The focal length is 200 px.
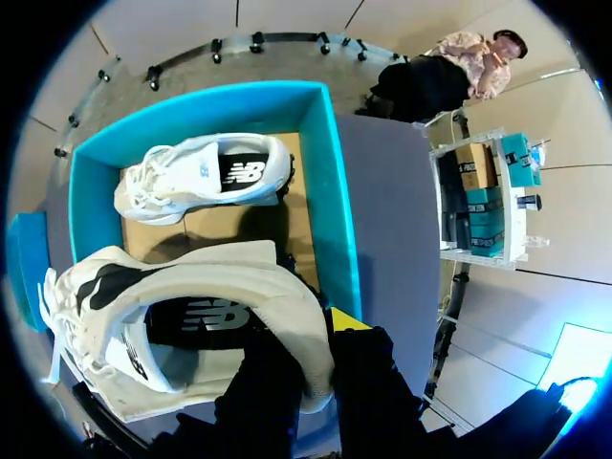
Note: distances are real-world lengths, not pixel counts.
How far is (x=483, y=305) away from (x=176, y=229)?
2.00 metres

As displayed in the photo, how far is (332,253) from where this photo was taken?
260 mm

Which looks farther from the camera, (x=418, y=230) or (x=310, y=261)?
(x=418, y=230)

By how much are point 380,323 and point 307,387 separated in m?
0.38

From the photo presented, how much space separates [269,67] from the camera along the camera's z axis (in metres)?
0.99

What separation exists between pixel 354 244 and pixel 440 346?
6.890ft

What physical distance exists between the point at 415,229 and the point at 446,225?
3.649ft

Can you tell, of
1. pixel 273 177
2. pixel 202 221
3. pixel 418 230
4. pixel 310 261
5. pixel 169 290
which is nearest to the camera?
pixel 169 290

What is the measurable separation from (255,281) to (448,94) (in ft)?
4.29

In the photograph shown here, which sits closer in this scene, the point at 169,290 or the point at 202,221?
the point at 169,290

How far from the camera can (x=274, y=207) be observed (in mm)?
315

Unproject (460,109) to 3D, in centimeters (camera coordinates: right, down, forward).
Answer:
(151.7, -135.4, 144.7)

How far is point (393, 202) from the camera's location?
1.272ft

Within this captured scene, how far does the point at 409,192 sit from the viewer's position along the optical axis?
400mm

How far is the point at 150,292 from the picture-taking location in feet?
0.23

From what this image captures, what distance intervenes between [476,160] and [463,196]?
0.27 m

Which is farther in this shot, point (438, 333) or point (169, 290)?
point (438, 333)

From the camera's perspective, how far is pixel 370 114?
1194 millimetres

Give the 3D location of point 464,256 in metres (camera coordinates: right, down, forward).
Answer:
(0.950, 0.142, 1.070)

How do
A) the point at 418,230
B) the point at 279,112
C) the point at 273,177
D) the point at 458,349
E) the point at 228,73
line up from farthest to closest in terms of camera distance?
1. the point at 458,349
2. the point at 228,73
3. the point at 418,230
4. the point at 279,112
5. the point at 273,177

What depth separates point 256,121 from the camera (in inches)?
9.76

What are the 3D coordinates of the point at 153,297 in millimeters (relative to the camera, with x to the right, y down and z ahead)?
(-80, 30, 69)

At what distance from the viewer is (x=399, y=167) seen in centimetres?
38.9
